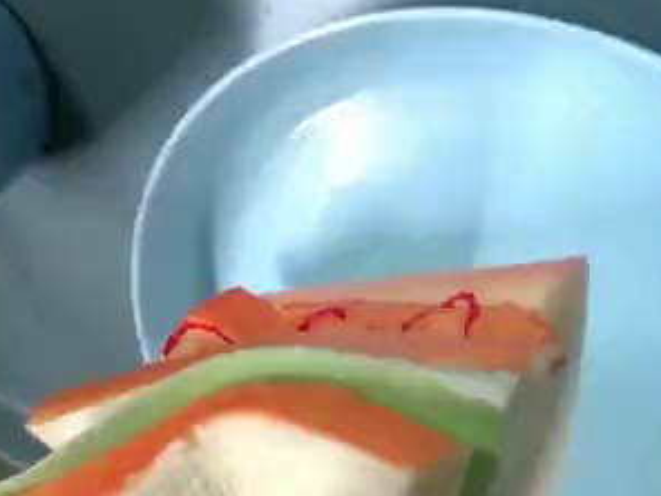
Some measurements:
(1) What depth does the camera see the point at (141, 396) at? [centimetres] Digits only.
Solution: 13.5
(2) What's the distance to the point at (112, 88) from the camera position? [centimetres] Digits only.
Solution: 22.6
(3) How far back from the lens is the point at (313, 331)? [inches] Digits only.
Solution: 5.1
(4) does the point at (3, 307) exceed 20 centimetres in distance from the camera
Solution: yes
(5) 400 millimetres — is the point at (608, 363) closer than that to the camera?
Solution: yes
